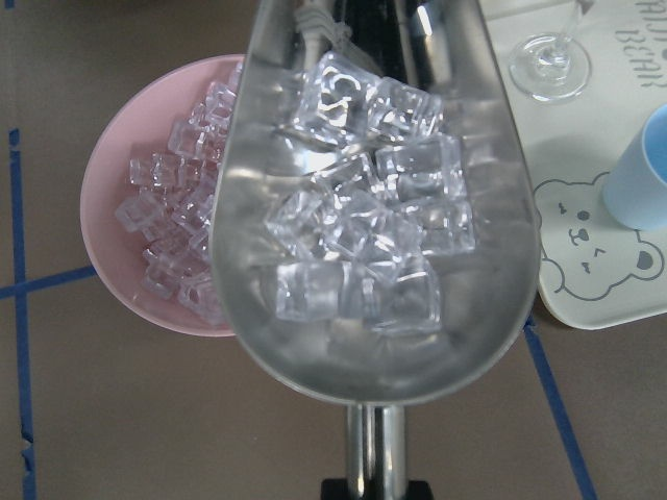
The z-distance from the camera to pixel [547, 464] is 34.0 centimetres.
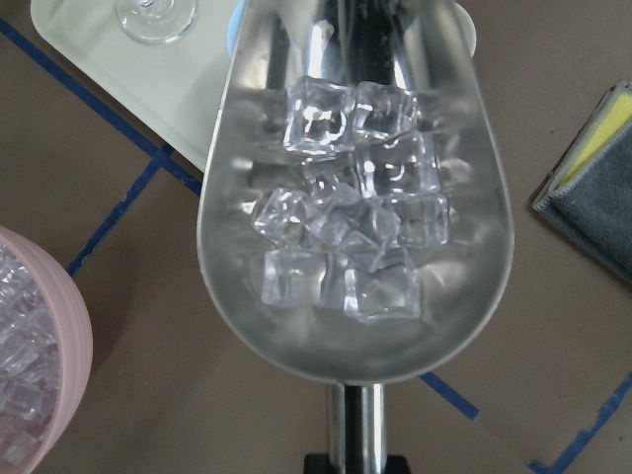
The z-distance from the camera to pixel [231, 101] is 17.5 centimetres.
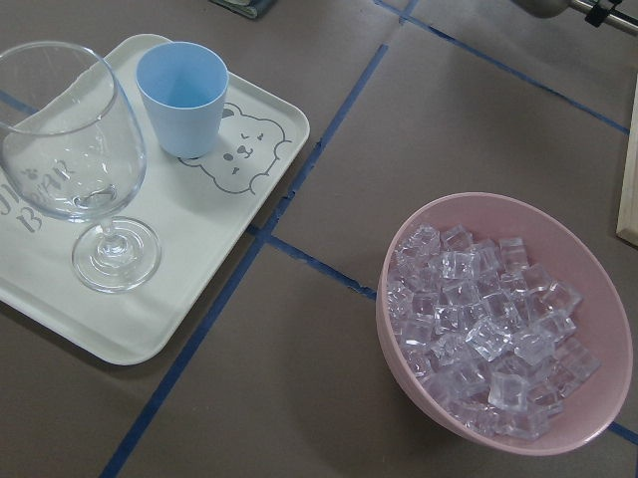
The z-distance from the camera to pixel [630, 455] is 41.0 centimetres.
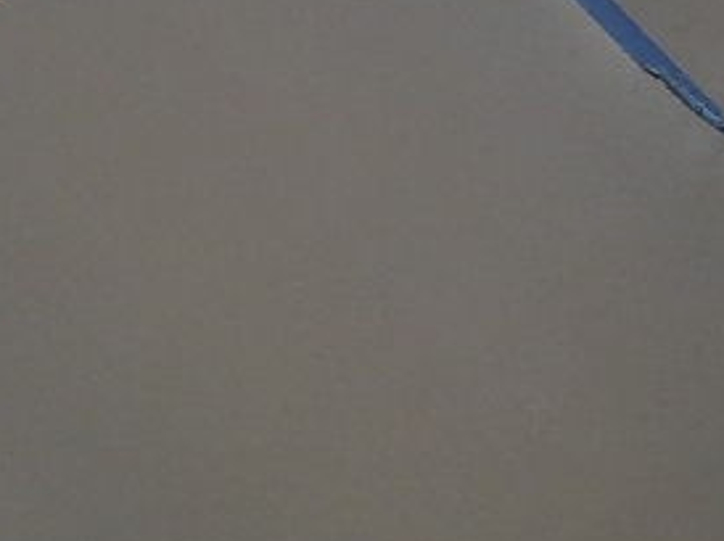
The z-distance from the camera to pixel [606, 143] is 43.1 centimetres.
